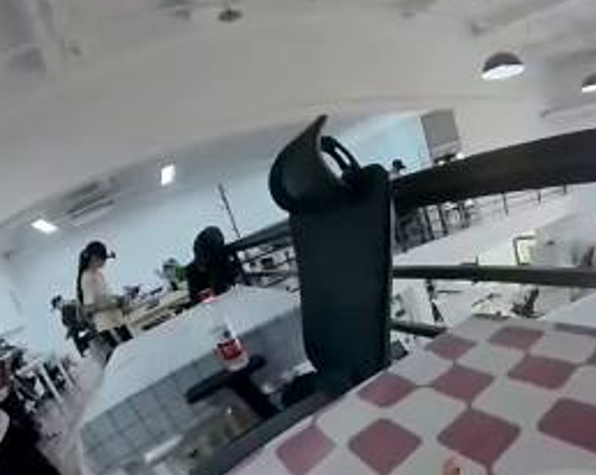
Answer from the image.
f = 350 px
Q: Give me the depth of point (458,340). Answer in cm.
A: I'd estimate 50.1 centimeters.
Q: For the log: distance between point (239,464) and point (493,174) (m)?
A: That's roughly 0.591 meters.
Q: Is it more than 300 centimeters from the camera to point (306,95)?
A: Yes
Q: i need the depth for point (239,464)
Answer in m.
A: 0.422 meters, roughly.
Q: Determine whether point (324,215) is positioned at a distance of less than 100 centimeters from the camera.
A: Yes
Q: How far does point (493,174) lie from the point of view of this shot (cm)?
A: It's roughly 54.7 centimeters from the lens.
